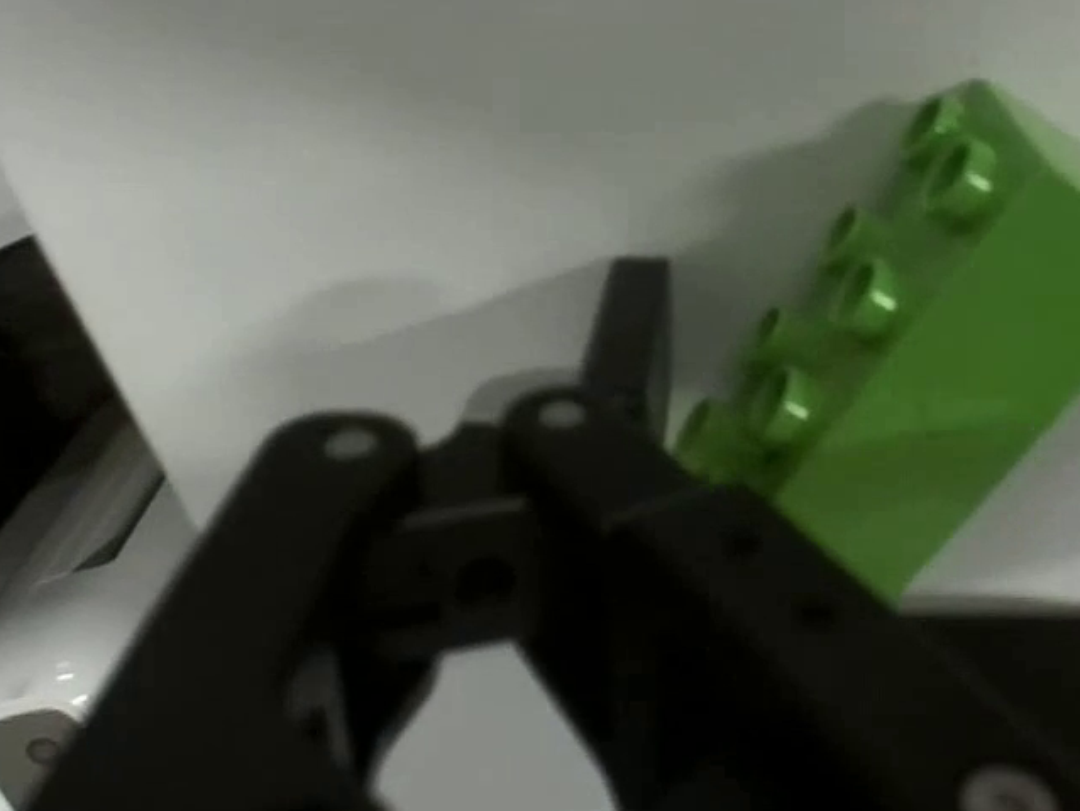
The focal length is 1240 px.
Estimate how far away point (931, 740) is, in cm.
7.1
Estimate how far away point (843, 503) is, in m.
0.138
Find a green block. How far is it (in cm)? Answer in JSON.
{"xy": [972, 358], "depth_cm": 13.1}
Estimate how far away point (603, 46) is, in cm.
14.5
